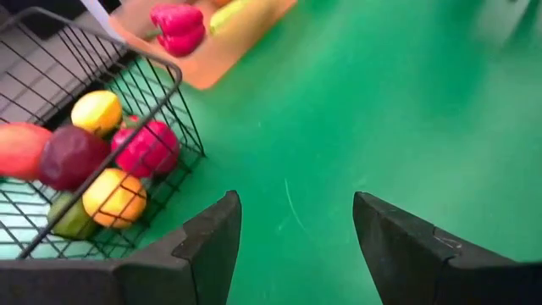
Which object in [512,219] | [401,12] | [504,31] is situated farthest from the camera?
[401,12]

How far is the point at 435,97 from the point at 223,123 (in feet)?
0.848

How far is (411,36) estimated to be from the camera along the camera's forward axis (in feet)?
1.207

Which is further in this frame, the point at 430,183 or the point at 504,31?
the point at 504,31

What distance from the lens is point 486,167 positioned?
27.2cm

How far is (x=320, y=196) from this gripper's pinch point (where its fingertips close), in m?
0.186

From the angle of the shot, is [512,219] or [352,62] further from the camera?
[352,62]

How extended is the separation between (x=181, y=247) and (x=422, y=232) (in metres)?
0.060

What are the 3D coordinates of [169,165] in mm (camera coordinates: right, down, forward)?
(-117, 12, 310)

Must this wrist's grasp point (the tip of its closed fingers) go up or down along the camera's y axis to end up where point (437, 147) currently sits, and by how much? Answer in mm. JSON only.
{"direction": "up", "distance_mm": 27}

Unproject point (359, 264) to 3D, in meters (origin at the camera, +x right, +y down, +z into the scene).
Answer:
(0.080, 0.102, 0.253)

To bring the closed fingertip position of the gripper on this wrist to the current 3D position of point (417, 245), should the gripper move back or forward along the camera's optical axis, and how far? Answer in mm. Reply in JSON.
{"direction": "back", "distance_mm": 43}

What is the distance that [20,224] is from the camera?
0.339 meters

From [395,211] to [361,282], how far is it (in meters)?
0.192

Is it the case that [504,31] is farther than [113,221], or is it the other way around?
[504,31]

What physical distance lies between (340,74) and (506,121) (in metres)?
0.189

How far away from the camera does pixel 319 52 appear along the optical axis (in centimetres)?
38.3

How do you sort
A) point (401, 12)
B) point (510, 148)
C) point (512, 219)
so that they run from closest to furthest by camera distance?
point (512, 219) < point (510, 148) < point (401, 12)

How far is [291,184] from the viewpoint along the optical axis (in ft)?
0.990

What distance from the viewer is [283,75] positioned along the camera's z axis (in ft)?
1.235

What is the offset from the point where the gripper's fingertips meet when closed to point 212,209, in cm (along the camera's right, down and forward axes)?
(-2.9, -0.2, -2.2)

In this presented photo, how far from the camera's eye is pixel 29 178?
1.092 ft

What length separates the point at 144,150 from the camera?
0.933 ft

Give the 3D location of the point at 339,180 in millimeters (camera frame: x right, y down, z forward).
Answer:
(70, 27, 294)

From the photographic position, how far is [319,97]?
0.349m

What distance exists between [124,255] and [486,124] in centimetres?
41.8

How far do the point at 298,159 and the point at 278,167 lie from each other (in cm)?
2.5
